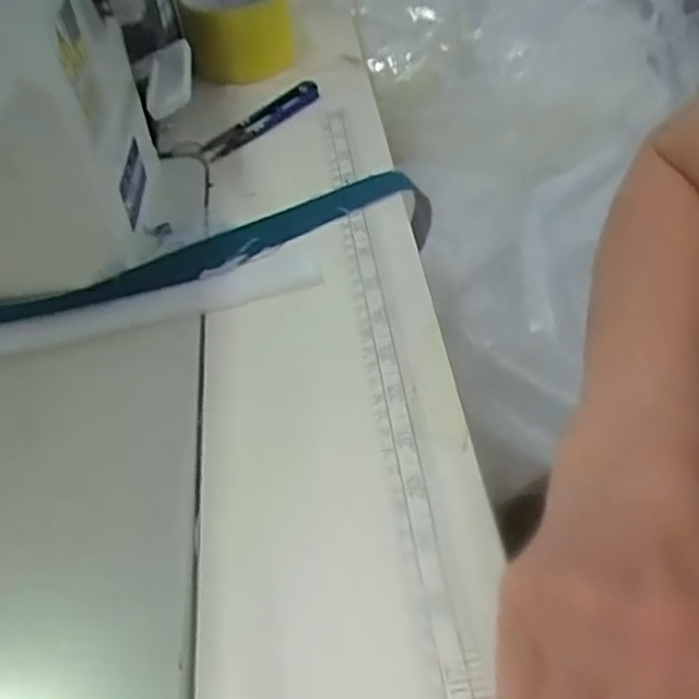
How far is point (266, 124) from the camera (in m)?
0.50
